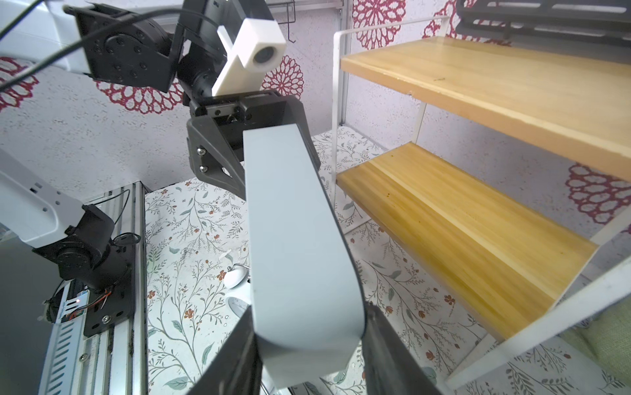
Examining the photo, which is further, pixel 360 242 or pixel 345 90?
pixel 345 90

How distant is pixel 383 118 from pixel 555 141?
0.67m

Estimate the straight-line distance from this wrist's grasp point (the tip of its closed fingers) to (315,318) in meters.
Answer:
0.01

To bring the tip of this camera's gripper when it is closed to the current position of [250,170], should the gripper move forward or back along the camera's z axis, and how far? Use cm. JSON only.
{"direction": "forward", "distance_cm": 3.0}

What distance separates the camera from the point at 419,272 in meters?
0.43

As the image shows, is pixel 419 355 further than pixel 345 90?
No

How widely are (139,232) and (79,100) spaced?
12.59 inches

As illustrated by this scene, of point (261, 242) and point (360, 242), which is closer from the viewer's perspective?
point (261, 242)

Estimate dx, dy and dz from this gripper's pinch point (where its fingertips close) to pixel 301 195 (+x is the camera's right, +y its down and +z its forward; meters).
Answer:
(-0.007, -0.050, 0.021)

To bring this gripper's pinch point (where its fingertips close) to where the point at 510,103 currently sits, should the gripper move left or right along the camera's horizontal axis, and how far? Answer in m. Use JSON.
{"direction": "right", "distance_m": 0.144}

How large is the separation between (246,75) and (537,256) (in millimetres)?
382

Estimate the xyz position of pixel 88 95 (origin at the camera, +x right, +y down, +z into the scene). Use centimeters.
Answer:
(-53.4, -21.6, 52.3)

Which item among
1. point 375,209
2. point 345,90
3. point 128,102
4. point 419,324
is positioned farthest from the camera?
point 345,90

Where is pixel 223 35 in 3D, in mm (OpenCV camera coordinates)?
(-71, -117, 174)

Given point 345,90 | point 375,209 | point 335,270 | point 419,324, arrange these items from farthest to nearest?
point 345,90 → point 419,324 → point 375,209 → point 335,270

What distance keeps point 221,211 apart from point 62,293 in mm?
320

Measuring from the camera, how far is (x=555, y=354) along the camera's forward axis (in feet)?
1.10

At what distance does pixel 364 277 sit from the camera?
1.416 feet

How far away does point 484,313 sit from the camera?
0.23 meters

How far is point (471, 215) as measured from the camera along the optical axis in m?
0.32

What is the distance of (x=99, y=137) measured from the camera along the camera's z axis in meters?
0.57

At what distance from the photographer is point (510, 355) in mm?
204

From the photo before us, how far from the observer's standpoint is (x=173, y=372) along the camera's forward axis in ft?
1.10

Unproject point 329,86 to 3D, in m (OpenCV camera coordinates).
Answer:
(0.062, -0.383, 0.847)

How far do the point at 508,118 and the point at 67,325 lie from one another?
0.67 metres

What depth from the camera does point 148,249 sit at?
498 mm

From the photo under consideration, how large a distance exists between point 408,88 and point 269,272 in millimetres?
200
